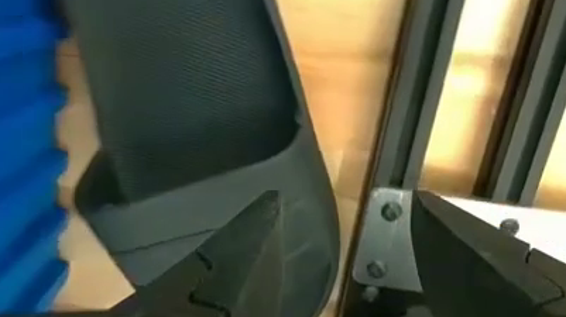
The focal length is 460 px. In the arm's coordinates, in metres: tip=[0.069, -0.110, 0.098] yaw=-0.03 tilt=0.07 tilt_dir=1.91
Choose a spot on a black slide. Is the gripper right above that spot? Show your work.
Black slide: pixel (182, 92)
Spot straight below the gripper: (343, 99)
Error right in the picture ≈ -0.067 m
Error up in the picture ≈ 0.009 m
Picture right, in the arm's axes = (cos(yaw), sin(yaw)) = (cos(-0.03), sin(-0.03)) = (1.000, -0.030)
Picture up, in the arm's axes = (-sin(yaw), cos(yaw)) = (0.030, 1.000)
Move = error right * picture right + error up * picture up = -0.067 * (1.000, -0.030) + 0.009 * (0.030, 1.000) = (-0.067, 0.011) m
Target = tip + move = (0.069, -0.110) + (-0.067, 0.011) = (0.002, -0.099) m
Length of the move = sqrt((-0.067)^2 + 0.011^2) = 0.068 m
Lined up (within 0.02 m)? 0.068 >= 0.02, so no
